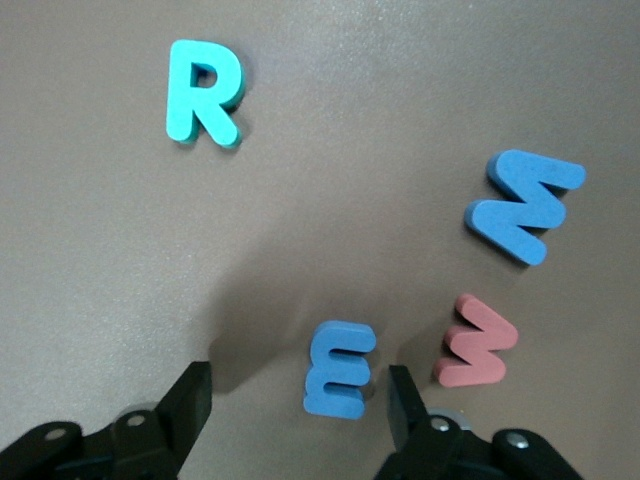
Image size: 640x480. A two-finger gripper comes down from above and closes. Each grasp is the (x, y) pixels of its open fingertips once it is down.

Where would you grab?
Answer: [[279, 356], [397, 375]]

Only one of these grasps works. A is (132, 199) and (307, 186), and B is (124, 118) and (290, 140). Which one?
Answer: B

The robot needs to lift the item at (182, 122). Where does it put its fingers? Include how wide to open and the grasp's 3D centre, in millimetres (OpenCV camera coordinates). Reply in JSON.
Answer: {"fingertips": [[144, 94], [276, 100]], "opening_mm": 47, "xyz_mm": [-40, -53, 138]}

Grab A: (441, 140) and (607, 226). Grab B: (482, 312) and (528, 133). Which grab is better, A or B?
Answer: A

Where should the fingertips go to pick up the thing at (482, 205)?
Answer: [[450, 173], [580, 230]]

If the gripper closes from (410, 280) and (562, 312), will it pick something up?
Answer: No

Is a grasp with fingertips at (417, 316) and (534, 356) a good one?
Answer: Yes

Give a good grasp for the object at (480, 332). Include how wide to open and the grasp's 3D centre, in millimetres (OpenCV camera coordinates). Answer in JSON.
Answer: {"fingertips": [[419, 327], [530, 359]], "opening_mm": 46, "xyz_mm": [59, 38, 149]}

